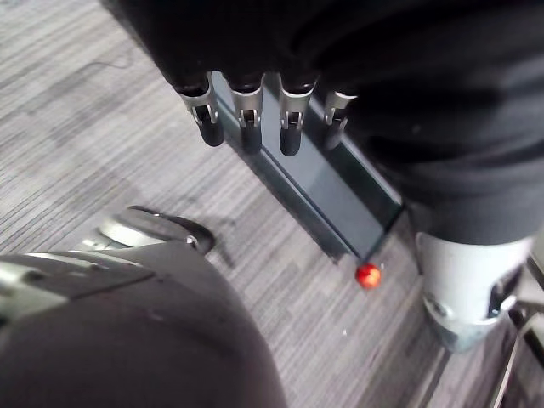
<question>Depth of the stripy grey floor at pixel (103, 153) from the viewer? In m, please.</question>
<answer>Around 0.528m.</answer>
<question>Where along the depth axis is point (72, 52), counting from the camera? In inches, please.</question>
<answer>Depth: 20.8in.</answer>
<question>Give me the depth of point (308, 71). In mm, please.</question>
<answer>Somewhere near 90mm.</answer>
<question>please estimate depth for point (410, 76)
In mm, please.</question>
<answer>About 57mm from the camera.</answer>
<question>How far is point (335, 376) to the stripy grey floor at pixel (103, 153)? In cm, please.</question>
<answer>About 74.8cm, straight-line.</answer>
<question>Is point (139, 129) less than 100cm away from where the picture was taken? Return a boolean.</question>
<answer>True</answer>
